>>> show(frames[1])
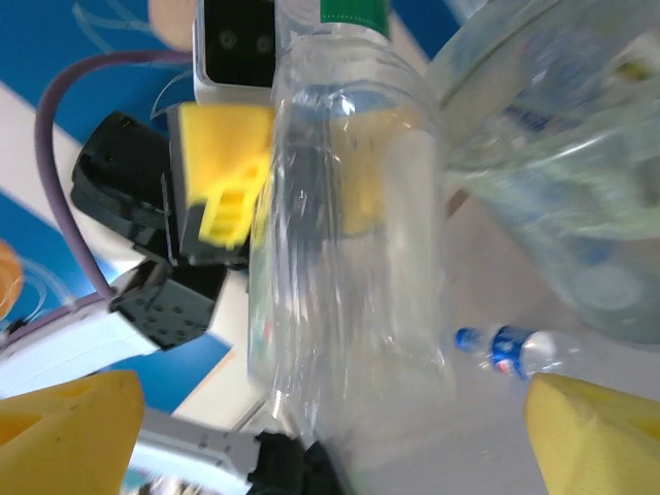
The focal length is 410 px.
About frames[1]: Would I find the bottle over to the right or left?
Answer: right
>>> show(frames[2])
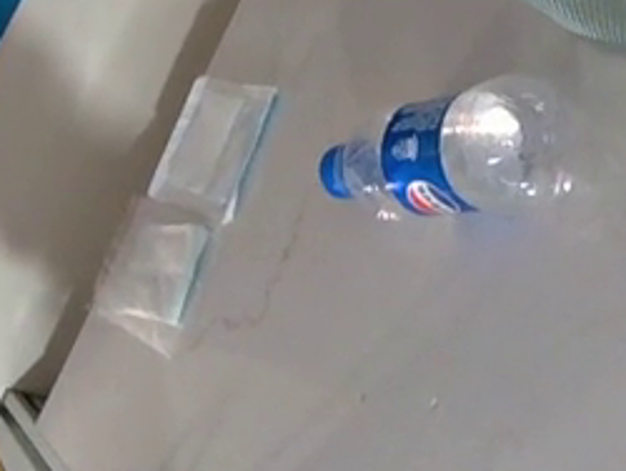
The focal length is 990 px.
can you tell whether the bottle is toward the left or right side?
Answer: right
